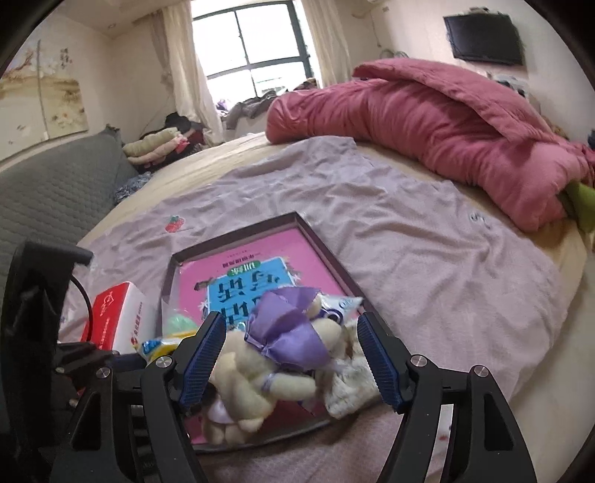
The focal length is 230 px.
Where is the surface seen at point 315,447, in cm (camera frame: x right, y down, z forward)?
(1.7, 15.1, 13.1)

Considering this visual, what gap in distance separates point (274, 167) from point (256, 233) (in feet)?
1.199

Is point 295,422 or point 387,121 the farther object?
point 387,121

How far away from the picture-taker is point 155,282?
0.356 m

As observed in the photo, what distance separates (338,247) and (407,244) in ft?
0.317

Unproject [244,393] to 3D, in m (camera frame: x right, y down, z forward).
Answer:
(-0.031, 0.086, 0.120)

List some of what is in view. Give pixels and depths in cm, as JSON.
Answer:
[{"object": "dark shallow box", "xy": [327, 256], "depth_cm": 28.5}, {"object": "white cloth", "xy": [353, 383], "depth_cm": 13.0}, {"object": "purple bow", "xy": [275, 357], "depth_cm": 12.2}, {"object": "pink quilt", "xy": [428, 115], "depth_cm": 40.8}, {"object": "lilac sheet", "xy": [428, 242], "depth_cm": 27.6}]

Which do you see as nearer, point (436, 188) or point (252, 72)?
point (436, 188)

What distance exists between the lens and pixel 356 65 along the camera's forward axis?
232.6 cm

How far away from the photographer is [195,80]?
6.288 ft

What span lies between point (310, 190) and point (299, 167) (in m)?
0.176

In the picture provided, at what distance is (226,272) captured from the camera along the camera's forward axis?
1.081 feet

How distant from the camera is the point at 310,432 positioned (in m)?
0.141

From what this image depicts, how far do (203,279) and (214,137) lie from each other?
241.3cm

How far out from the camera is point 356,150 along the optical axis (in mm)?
688

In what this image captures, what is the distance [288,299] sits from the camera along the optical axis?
0.147 meters

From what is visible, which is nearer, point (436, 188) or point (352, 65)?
point (436, 188)

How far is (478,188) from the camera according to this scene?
0.366 metres
